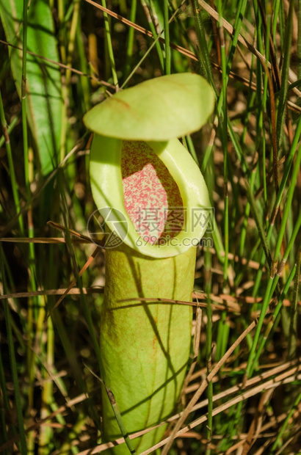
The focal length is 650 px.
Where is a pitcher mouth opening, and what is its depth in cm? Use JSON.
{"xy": [150, 194], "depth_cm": 23.6}
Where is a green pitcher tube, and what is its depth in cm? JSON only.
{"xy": [148, 246], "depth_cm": 20.8}
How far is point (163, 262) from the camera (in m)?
0.212
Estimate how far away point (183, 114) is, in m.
0.180
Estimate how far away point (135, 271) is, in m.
0.214
